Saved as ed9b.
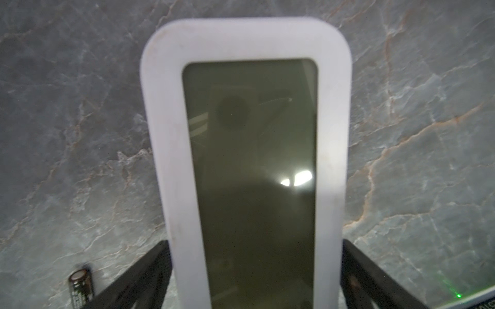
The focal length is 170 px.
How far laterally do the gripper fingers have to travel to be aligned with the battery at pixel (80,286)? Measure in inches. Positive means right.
-4.5
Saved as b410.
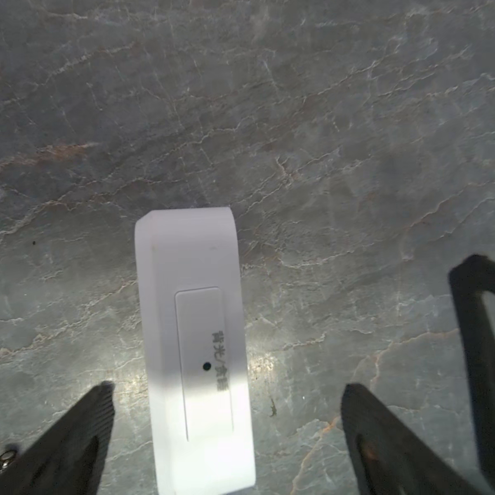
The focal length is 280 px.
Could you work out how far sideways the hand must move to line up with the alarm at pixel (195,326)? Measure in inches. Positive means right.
-0.4
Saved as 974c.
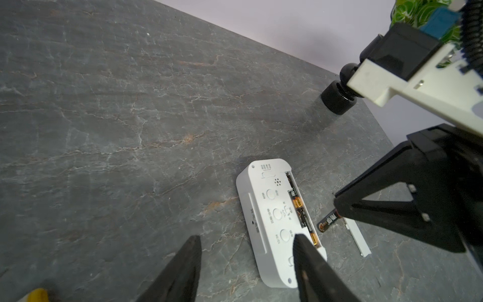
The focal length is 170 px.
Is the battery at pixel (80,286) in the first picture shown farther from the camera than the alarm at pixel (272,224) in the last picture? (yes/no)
no
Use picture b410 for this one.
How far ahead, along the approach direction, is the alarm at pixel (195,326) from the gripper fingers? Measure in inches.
1.2
